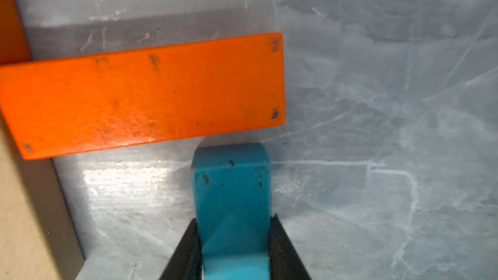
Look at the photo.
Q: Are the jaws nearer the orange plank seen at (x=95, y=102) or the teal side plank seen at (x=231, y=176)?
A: the teal side plank
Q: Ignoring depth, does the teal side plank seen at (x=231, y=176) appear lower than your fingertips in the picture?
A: no
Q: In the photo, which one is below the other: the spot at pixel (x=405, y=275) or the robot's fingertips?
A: the spot at pixel (x=405, y=275)
